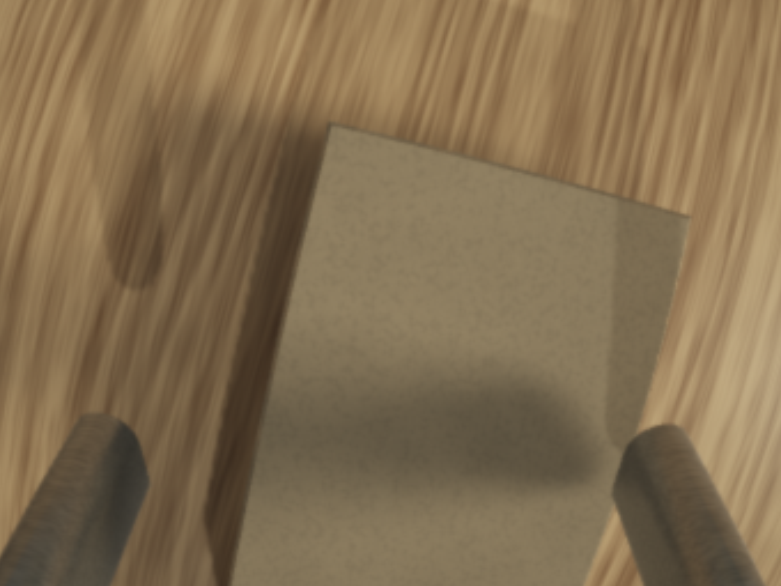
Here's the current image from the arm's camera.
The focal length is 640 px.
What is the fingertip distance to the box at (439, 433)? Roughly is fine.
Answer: around 13mm
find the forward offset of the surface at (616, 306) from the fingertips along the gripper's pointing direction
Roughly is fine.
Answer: around 18mm
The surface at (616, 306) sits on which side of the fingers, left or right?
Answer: right
